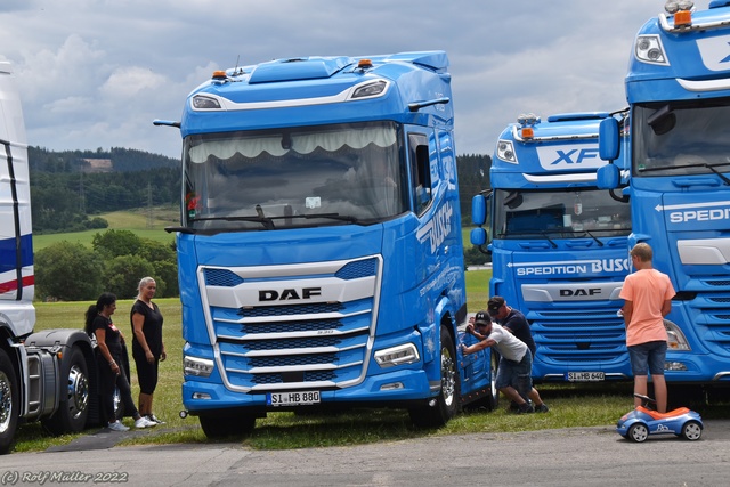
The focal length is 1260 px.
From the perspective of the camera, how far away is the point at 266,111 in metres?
12.5

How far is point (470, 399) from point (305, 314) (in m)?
4.10

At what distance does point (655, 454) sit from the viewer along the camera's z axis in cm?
1004

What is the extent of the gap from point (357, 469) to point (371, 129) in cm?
385

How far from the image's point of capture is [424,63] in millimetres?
14820

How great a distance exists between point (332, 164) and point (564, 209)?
6.10m

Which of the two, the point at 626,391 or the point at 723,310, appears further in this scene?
the point at 626,391

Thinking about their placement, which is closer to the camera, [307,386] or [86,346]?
[307,386]

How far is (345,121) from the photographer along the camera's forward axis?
1244 cm

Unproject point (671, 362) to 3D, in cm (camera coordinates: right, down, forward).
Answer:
(310, 120, 1274)

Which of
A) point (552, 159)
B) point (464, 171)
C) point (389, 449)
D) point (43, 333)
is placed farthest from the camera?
point (464, 171)

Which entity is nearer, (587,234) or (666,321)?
(666,321)

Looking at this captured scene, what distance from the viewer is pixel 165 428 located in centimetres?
1581

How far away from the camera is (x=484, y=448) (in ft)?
36.2

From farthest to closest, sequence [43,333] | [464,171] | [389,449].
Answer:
1. [464,171]
2. [43,333]
3. [389,449]

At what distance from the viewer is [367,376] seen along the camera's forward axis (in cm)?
1221

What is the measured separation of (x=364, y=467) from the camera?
1006 centimetres

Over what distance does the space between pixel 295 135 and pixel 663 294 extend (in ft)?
12.8

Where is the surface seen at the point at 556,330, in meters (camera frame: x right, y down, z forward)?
(2.66, 1.21, 17.53)

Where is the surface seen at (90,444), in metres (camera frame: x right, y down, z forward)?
(-3.05, 2.23, 13.97)

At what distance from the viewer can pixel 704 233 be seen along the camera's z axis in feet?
40.9

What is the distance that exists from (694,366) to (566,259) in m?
4.82

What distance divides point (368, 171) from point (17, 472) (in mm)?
4376
